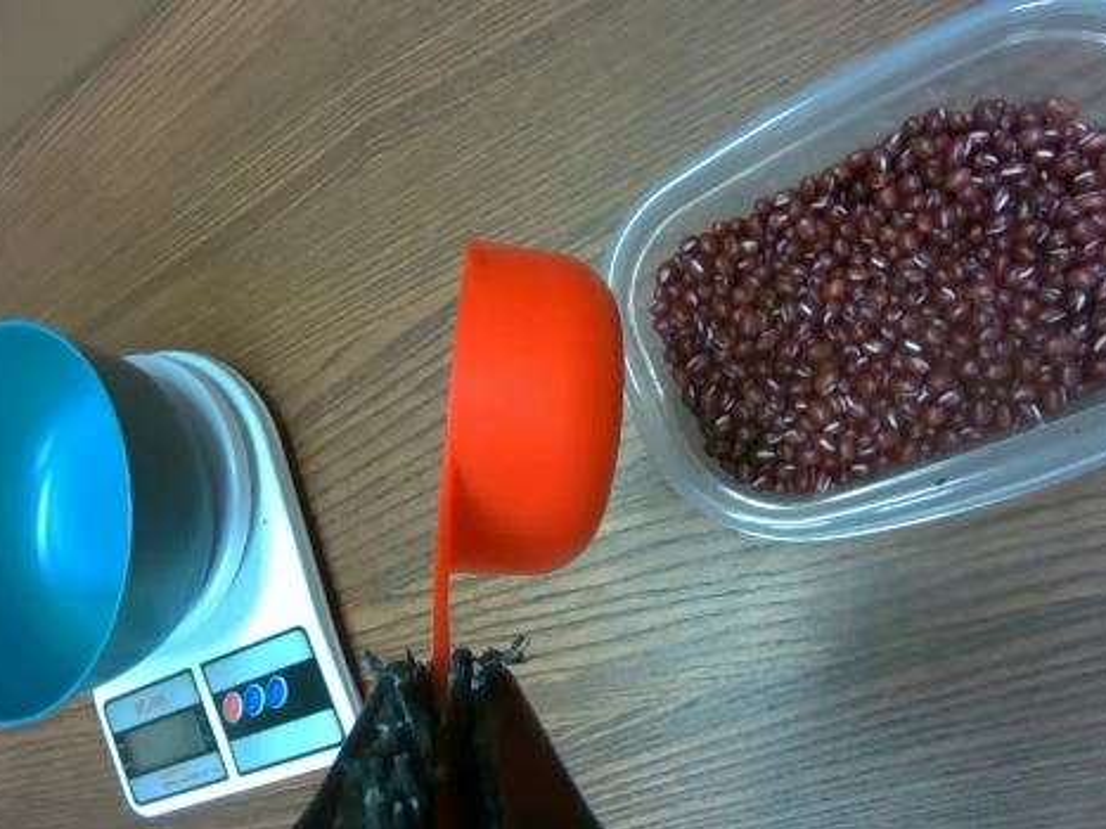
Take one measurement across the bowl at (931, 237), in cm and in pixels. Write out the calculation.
Actual size ≈ 12.2 cm
Opposite edges: (872, 58), (1018, 496)
Size in pixels = √((1018 − 872)² + (496 − 58)²) = 462 px
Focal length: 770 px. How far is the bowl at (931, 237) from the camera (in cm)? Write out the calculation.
Depth = focal length × actual size ÷ size in pixels = 770 × 12.2 ÷ 462 = 20.3 cm
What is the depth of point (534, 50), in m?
0.337
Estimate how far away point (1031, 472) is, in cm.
18.9
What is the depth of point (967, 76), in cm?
21.1
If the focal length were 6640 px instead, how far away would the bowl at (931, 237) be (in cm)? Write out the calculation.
Depth = focal length × actual size ÷ size in pixels = 6640 × 12.2 ÷ 462 = 175.3 cm
